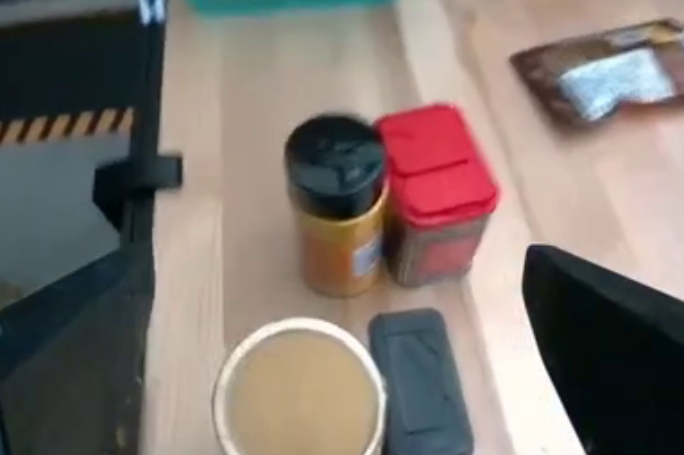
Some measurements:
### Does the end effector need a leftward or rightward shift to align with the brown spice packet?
right

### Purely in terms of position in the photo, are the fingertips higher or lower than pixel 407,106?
lower

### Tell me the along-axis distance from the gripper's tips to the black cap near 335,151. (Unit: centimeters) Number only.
14.0

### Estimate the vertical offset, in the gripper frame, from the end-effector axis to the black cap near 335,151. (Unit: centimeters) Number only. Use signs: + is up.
-2.6

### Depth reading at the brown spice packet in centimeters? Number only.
37.9

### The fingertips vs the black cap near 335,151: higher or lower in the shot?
lower

